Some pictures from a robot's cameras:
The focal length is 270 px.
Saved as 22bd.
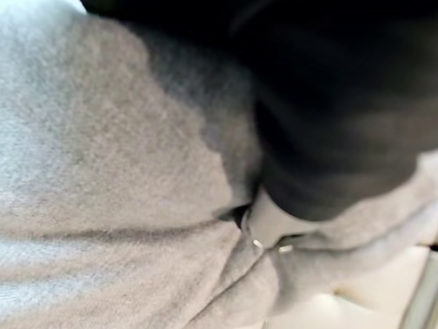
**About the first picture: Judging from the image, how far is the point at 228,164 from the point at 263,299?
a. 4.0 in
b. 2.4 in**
b

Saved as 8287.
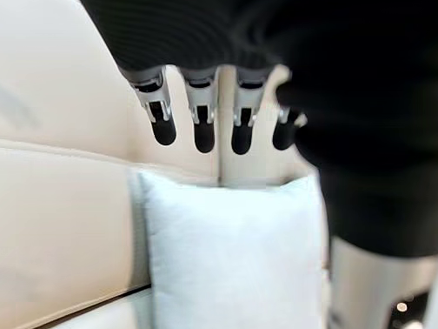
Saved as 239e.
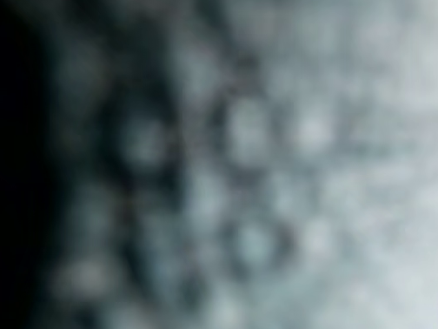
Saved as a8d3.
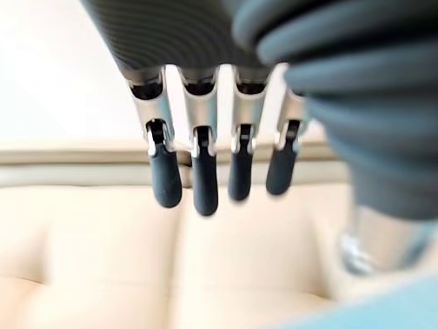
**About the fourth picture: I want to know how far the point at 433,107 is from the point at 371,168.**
0.9 in

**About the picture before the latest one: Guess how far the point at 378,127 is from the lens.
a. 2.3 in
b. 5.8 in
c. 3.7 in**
a

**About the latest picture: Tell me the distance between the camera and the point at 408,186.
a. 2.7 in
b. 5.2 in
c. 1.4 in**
a

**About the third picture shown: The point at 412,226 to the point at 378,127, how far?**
1.2 in

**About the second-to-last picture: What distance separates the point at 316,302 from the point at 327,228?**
0.8 in

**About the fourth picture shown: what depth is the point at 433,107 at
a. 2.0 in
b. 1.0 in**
a

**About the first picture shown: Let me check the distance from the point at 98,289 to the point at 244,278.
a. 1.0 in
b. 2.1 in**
b

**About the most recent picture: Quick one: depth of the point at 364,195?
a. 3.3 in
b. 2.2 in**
a

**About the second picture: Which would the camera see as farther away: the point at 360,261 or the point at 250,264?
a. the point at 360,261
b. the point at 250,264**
b

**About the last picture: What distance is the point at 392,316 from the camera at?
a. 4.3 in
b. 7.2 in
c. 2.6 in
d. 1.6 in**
a

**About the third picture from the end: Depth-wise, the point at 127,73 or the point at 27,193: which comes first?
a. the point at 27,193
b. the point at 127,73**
b

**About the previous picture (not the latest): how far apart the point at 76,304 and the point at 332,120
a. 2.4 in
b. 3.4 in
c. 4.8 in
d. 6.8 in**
a

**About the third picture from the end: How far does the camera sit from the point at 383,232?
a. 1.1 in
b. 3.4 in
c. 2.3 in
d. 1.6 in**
c

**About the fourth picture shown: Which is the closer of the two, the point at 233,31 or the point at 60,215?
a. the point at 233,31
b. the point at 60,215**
a

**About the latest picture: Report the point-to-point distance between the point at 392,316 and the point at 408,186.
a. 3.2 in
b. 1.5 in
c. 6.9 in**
a

